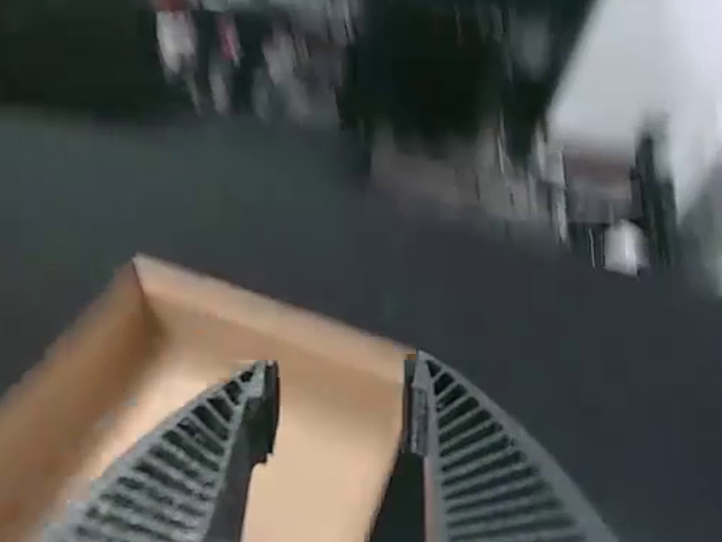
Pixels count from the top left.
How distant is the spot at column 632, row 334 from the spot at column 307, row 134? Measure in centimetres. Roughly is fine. 79
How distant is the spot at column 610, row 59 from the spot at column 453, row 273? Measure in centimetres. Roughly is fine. 111
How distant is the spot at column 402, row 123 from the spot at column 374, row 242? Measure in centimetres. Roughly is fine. 111
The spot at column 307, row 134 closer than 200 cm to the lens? yes
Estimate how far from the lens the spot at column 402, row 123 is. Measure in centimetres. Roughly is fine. 150
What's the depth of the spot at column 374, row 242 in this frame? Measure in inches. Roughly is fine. 18
